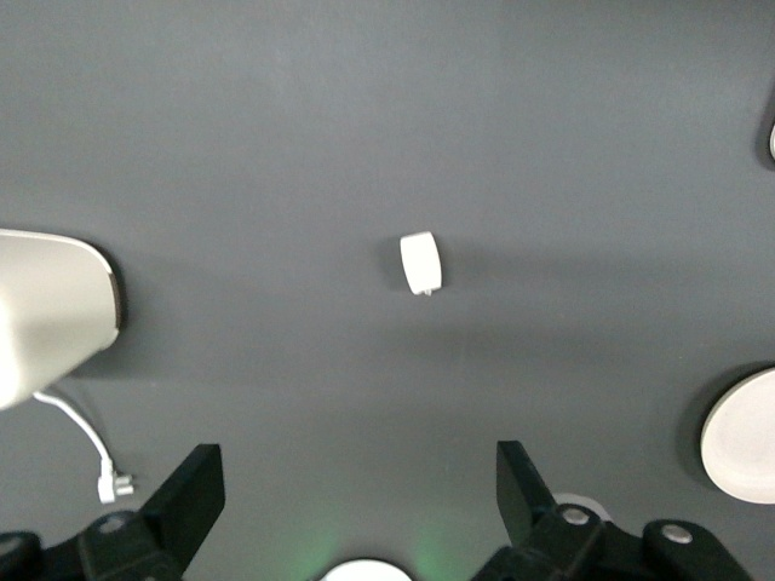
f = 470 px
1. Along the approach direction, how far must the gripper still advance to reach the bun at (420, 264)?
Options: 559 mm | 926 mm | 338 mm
338 mm
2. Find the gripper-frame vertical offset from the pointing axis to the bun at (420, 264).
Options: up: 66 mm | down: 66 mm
up: 66 mm
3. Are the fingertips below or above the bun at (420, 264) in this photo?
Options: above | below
below
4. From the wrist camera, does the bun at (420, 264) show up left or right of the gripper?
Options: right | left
right
